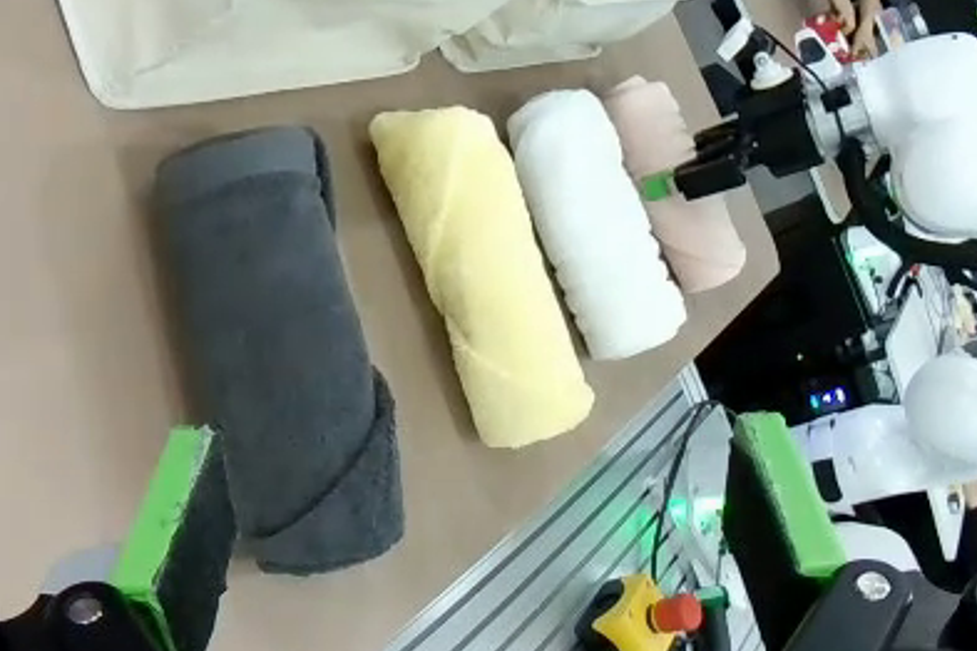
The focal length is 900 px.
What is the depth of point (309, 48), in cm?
49.6
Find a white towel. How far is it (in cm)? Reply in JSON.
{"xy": [585, 207], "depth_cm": 66.3}
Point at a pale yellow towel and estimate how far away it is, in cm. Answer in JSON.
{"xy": [448, 170], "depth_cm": 54.6}
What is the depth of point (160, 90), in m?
0.45
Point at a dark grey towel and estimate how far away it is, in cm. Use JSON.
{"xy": [294, 393], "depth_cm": 38.4}
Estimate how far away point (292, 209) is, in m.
0.41
